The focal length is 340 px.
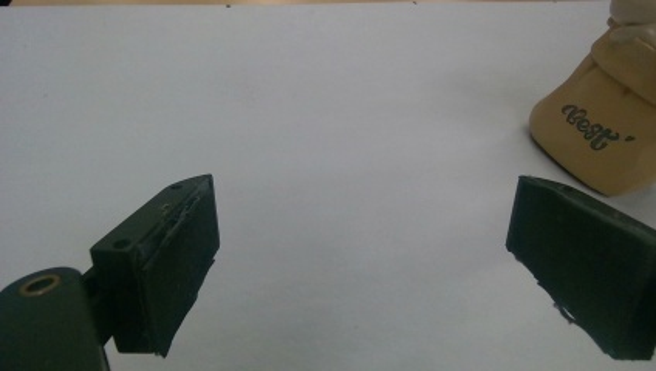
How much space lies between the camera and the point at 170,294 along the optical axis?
7.1cm

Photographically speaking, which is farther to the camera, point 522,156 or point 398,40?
point 398,40

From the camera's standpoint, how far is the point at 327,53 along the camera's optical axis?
27.9 centimetres

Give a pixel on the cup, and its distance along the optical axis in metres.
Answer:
(601, 139), 0.185 metres

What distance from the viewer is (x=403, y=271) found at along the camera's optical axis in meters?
0.156

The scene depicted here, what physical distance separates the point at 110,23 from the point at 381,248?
28.3 centimetres

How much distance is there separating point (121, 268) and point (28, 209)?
141 mm

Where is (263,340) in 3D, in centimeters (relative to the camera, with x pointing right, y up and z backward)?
(-2.5, -6.1, -13.0)

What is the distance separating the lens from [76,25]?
0.873ft

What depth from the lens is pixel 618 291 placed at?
67mm

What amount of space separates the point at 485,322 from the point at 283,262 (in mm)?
92

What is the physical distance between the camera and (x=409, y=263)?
159mm

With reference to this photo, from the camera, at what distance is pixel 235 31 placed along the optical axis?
28.6cm

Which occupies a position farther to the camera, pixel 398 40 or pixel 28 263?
pixel 398 40

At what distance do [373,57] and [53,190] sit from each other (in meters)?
0.237

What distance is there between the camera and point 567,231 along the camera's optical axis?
7.9 cm

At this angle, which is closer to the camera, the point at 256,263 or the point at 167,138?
the point at 256,263

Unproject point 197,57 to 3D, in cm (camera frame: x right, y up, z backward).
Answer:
(-9.9, 9.7, -25.4)
